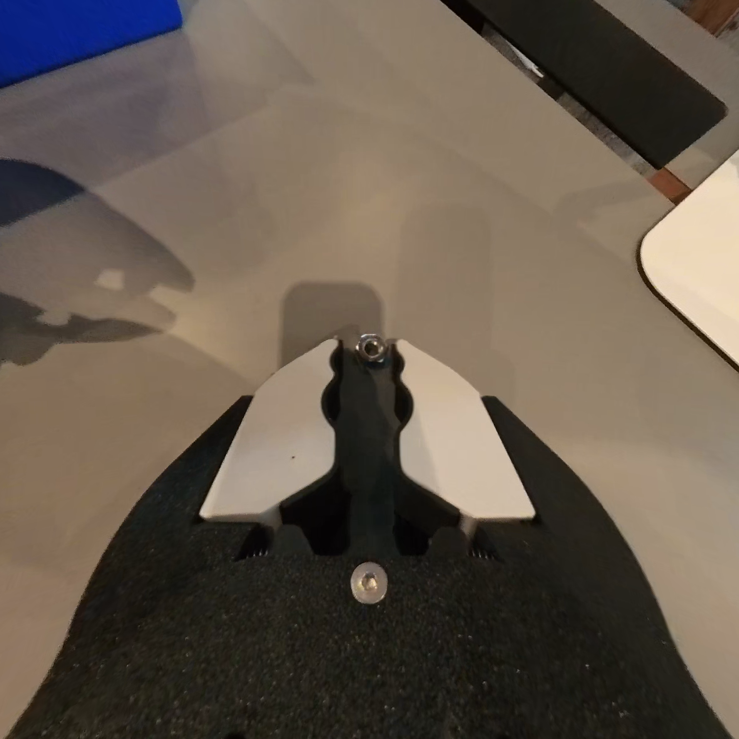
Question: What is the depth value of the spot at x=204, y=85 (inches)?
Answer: About 7.2 inches from the camera.

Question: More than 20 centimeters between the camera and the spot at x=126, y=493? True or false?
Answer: False

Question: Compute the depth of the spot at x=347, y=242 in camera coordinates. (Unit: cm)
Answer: Around 16.3 centimeters.

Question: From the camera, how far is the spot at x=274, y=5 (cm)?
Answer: Its depth is about 20.8 centimeters.

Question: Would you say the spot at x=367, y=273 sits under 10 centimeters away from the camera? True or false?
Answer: False

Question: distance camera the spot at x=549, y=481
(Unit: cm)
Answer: 6.8 centimeters or so.

